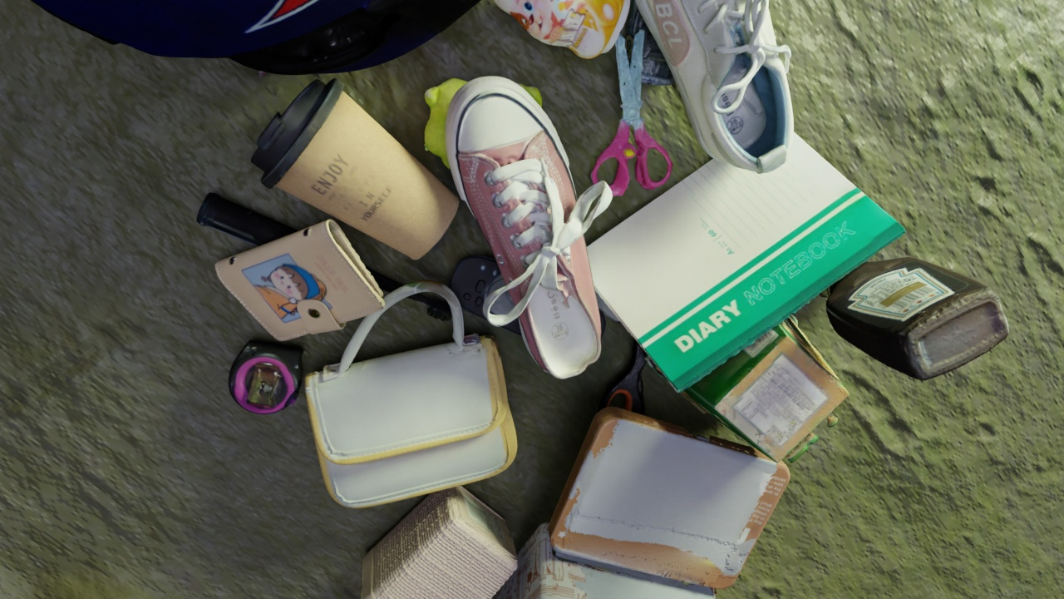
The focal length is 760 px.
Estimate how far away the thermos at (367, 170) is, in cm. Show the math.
Opposite edges: (276, 113), (421, 256)
Real size parallel to the image plane ≈ 15.1 cm
Size in the image = √((421 - 276)² + (256 - 113)²) = 204 px
Depth = focal length × real size / size in the image = 760 × 15.1 / 204 = 56.3 cm
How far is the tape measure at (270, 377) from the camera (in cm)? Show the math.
Opposite edges: (228, 376), (302, 376)
Real size parallel to the image plane ≈ 6.0 cm
Size in the image = 302 - 228 = 74 px
Depth = focal length × real size / size in the image = 760 × 6.0 / 74 = 61.6 cm
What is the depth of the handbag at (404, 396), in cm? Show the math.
Opposite edges: (396, 288), (447, 489)
Real size parallel to the image plane ≈ 17.0 cm
Size in the image = √((447 - 396)² + (489 - 288)²) = 207 px
Depth = focal length × real size / size in the image = 760 × 17.0 / 207 = 62.4 cm
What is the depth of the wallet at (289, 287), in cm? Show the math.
Opposite edges: (245, 308), (364, 263)
Real size parallel to the image plane ≈ 9.9 cm
Size in the image = √((364 - 245)² + (308 - 263)²) = 127 px
Depth = focal length × real size / size in the image = 760 × 9.9 / 127 = 59.2 cm
